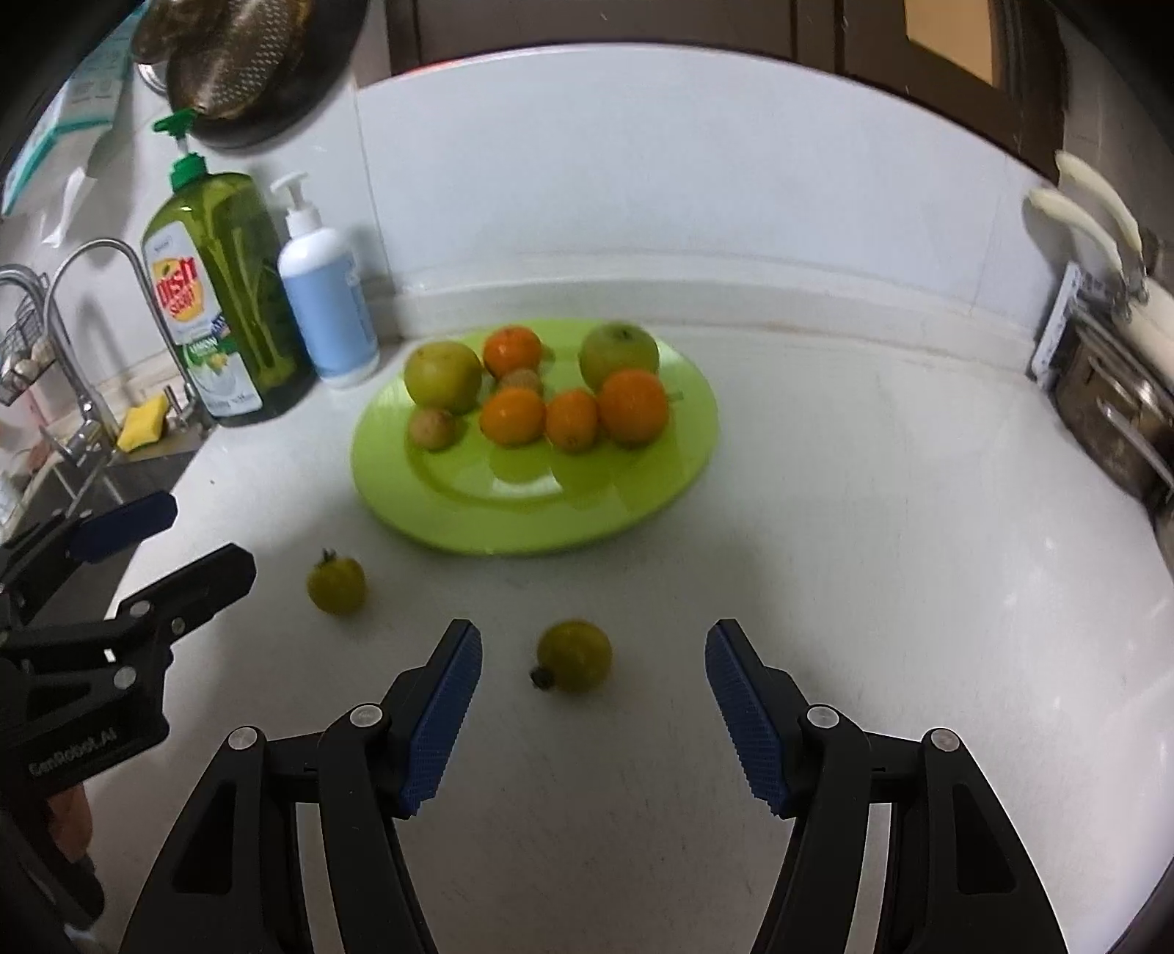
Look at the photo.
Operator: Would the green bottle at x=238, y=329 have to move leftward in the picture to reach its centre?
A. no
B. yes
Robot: A
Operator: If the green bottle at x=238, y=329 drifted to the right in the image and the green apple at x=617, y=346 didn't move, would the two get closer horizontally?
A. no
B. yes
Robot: B
